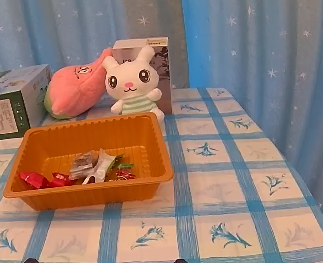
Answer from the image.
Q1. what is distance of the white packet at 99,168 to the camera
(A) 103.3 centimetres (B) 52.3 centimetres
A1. B

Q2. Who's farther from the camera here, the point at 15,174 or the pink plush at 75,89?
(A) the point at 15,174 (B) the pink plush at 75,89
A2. B

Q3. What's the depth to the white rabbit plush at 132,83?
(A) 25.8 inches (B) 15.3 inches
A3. A

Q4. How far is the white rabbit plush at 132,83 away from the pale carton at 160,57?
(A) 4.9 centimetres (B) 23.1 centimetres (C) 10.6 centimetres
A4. C

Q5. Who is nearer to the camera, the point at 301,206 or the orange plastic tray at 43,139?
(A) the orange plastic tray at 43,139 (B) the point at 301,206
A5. B

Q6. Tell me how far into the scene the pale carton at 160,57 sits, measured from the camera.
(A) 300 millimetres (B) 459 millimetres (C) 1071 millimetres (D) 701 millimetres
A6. D

